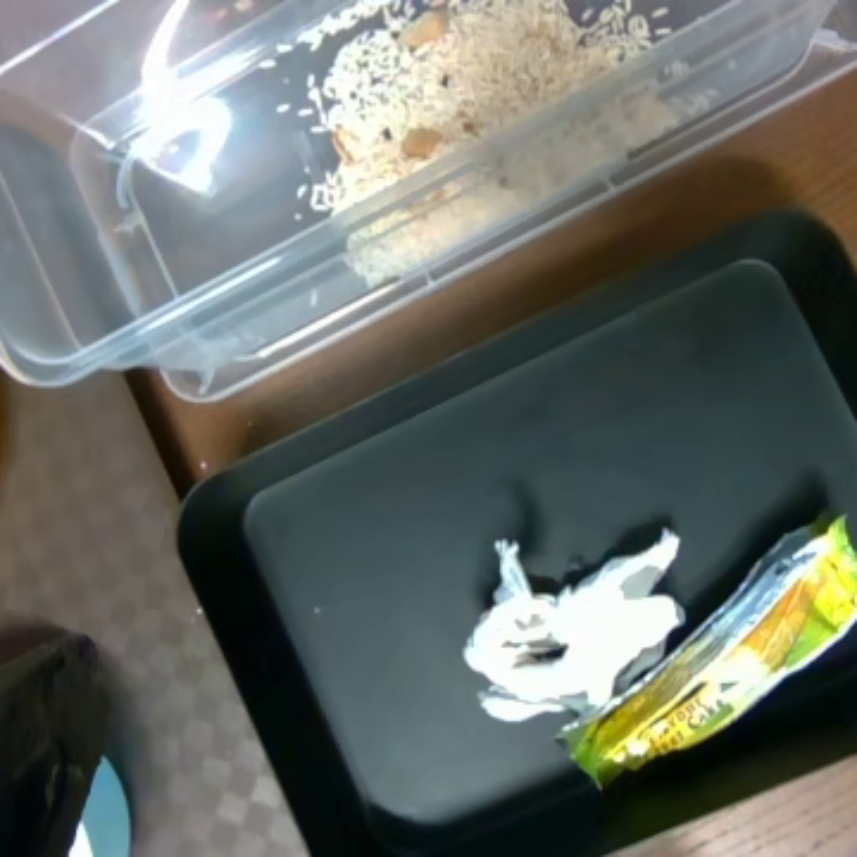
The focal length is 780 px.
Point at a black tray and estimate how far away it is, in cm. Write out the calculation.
Pixel: (698, 405)
Opposite edges: (495, 342), (705, 811)
Size in pixels = sqrt((705 - 495)**2 + (811 - 342)**2) = 514 px
Physical size ~ 19.3 cm
Distance from the camera = focal length * physical size / size in pixels = 780 * 19.3 / 514 = 29.3 cm
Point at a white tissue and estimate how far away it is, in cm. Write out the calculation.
Pixel: (560, 646)
Opposite edges: (475, 632), (682, 620)
Size in pixels = sqrt((682 - 475)**2 + (632 - 620)**2) = 207 px
Physical size ~ 8.1 cm
Distance from the camera = focal length * physical size / size in pixels = 780 * 8.1 / 207 = 30.5 cm
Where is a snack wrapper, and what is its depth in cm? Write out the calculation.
Pixel: (808, 593)
Opposite edges: (594, 778), (853, 551)
Size in pixels = sqrt((853 - 594)**2 + (778 - 551)**2) = 344 px
Physical size ~ 13.1 cm
Distance from the camera = focal length * physical size / size in pixels = 780 * 13.1 / 344 = 29.7 cm
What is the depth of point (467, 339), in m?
0.326
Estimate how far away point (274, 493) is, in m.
0.331
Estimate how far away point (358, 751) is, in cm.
32.3
